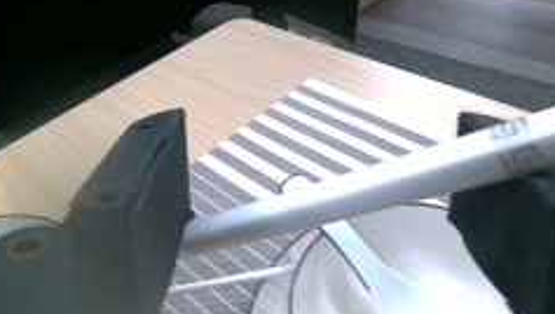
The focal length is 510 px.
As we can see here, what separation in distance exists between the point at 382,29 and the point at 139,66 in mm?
897

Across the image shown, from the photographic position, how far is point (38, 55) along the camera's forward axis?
4.405ft

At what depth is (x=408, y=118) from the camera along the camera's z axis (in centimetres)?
44.5

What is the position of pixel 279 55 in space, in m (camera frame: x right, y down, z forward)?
(0.002, -0.112, 0.548)

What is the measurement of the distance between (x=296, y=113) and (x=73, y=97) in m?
1.177

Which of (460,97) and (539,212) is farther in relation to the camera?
(460,97)

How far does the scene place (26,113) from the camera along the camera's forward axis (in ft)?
4.570

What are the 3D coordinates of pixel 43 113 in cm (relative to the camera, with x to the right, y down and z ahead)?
(-65.7, -12.3, 141.7)

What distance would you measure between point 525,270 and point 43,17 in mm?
1442

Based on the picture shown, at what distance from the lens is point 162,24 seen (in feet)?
5.293

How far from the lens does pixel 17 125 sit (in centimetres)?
137.9

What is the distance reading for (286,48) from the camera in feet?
1.831

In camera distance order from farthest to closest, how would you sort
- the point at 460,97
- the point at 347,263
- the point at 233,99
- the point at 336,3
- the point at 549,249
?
the point at 336,3, the point at 233,99, the point at 460,97, the point at 347,263, the point at 549,249

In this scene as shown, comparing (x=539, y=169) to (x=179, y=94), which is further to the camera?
(x=179, y=94)

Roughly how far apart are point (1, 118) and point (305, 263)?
133.1cm

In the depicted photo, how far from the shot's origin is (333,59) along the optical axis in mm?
531

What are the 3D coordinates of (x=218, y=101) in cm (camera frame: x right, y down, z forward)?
(-5.7, -5.5, 49.5)

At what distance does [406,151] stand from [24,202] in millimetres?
314

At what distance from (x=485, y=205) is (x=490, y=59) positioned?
5.648ft

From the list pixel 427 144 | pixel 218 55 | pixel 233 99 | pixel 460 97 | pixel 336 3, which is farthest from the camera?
pixel 336 3

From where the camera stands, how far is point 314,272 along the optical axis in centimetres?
26.7

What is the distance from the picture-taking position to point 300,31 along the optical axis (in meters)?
1.798
